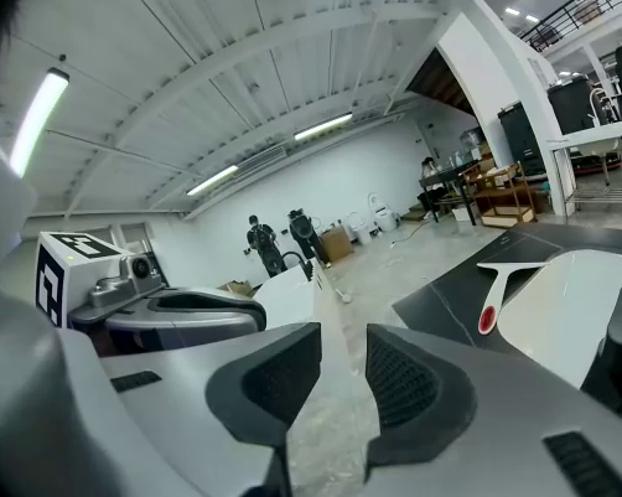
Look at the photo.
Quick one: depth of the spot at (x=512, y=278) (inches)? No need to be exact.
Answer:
The camera is 10 inches from the spot at (x=512, y=278).
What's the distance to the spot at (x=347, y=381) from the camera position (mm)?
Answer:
I'd estimate 1107 millimeters.
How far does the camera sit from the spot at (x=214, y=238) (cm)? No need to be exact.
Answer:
Maybe 485 centimeters.
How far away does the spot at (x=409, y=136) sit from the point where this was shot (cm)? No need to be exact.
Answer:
The camera is 402 centimeters from the spot at (x=409, y=136).
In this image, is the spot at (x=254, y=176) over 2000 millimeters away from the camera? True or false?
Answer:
True.
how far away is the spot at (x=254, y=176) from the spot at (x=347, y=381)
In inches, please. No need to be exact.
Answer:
Estimated: 170 inches.
